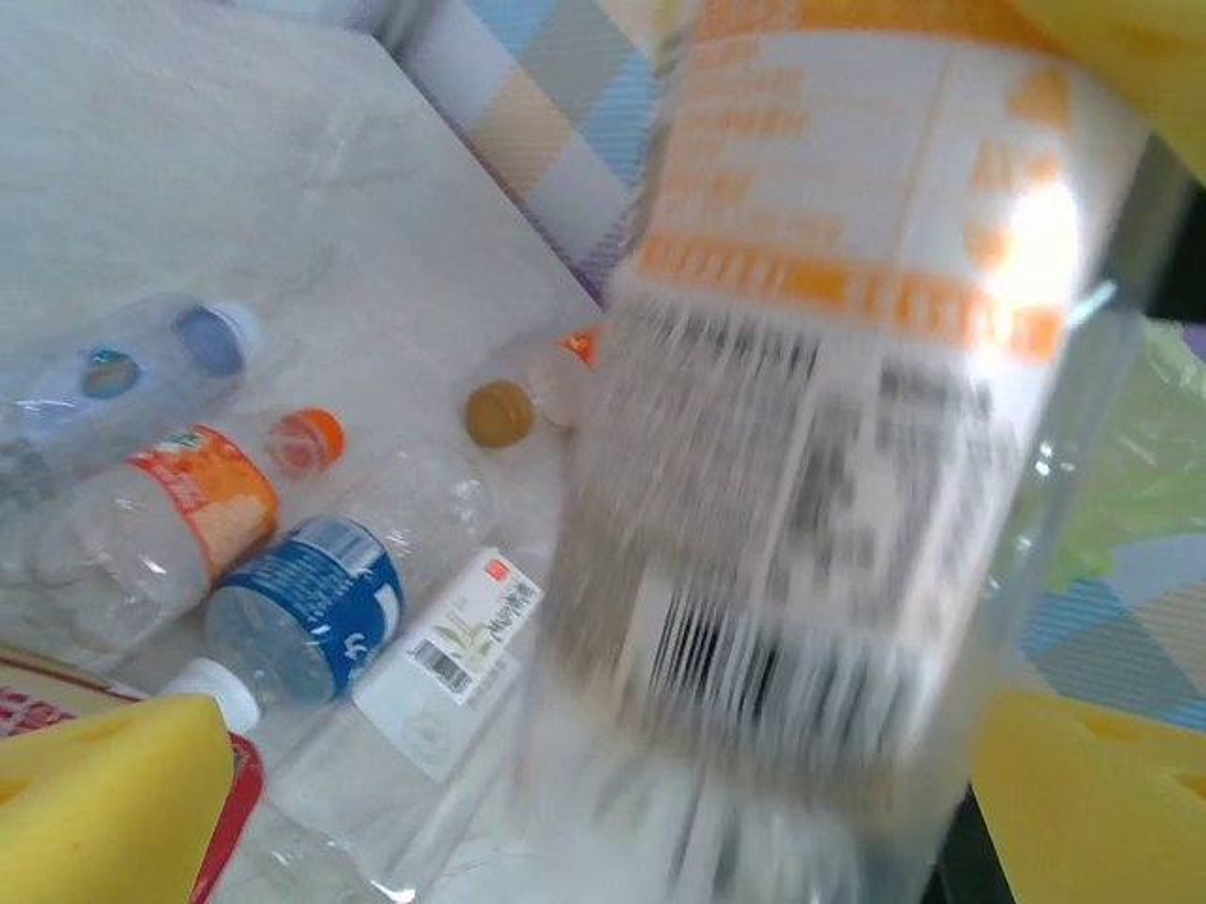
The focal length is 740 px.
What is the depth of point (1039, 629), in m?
0.607
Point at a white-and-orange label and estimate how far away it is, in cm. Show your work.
Pixel: (223, 498)
Edges: (173, 436), (253, 545)
Apparent size = sqrt((253 - 173)^2 + (545 - 436)^2) = 135 px
Real size: about 5.1 cm
Depth = focal length * real size / apparent size = 740 * 5.1 / 135 = 28.0 cm
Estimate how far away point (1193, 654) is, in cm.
54.9
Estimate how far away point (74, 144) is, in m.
0.395
